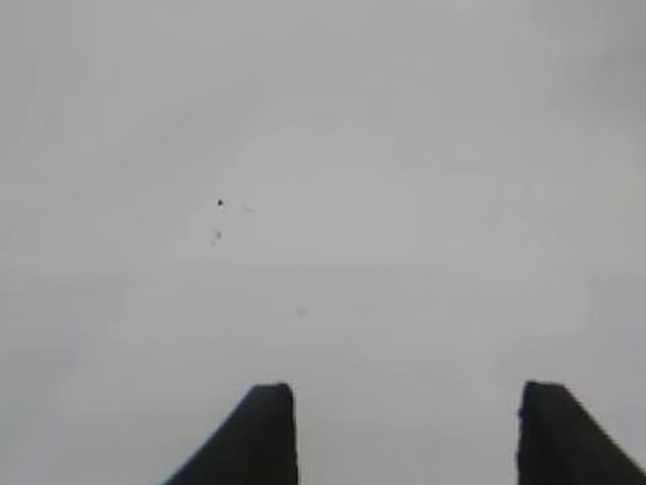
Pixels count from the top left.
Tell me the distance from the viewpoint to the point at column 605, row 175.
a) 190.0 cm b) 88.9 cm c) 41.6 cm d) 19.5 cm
c)

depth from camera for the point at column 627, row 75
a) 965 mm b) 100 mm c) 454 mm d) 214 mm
c)

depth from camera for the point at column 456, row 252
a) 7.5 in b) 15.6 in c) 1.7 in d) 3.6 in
b)

